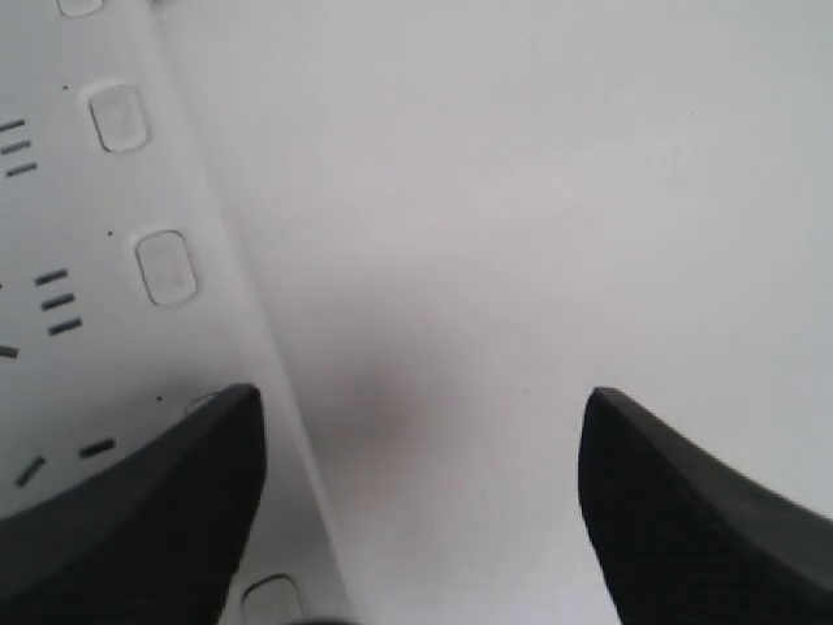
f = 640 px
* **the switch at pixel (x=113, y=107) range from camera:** 16 cm
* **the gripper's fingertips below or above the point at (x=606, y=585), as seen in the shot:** above
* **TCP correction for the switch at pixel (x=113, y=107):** left: 8 cm, up: 6 cm
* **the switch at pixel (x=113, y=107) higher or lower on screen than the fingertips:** higher
